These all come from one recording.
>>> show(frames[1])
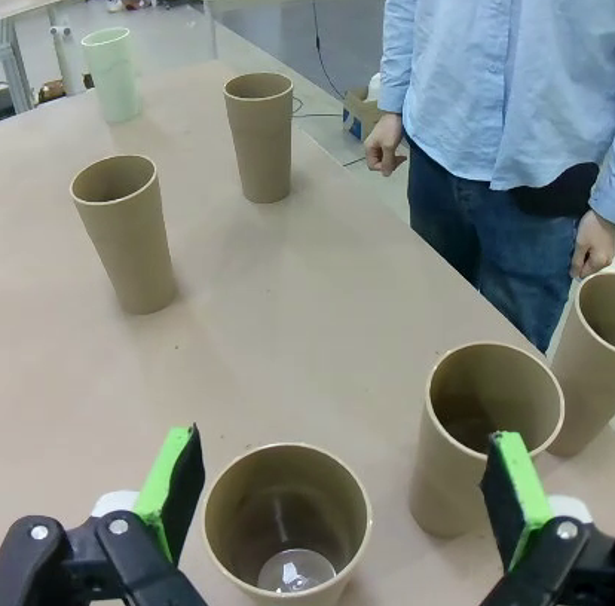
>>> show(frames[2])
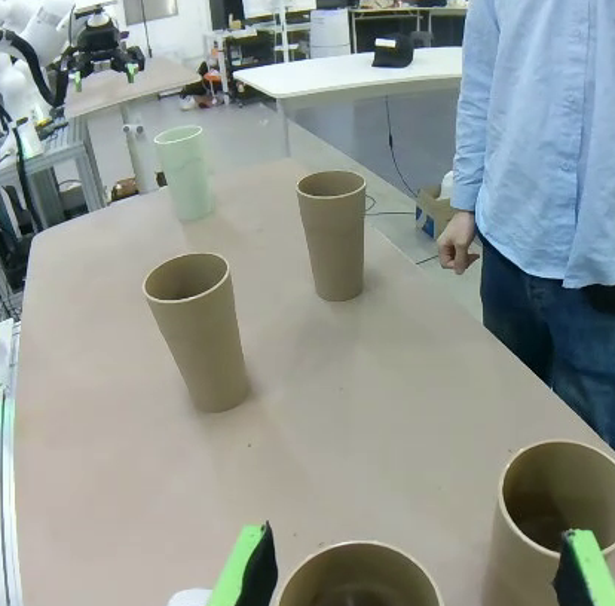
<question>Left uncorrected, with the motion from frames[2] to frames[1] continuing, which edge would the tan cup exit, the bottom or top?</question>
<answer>top</answer>
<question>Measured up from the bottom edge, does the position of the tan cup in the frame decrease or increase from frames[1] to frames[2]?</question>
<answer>decrease</answer>
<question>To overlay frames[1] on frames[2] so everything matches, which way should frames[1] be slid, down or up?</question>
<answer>down</answer>
